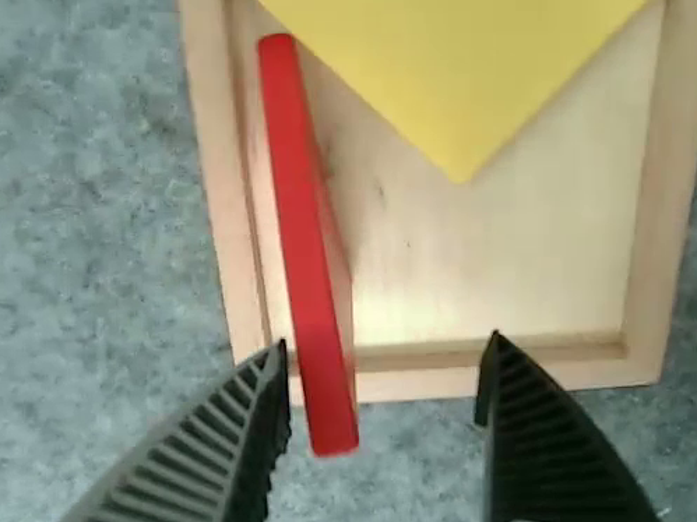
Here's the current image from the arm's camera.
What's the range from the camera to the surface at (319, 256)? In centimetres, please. Approximately 12.9 cm
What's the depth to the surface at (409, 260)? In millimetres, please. Approximately 175 mm
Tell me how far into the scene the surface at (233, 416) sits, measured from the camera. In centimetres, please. Approximately 10.4 cm
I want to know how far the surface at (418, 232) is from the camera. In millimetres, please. Approximately 171 mm
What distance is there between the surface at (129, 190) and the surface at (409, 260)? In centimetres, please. Approximately 7.7 cm
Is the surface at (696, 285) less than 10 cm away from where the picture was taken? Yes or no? No
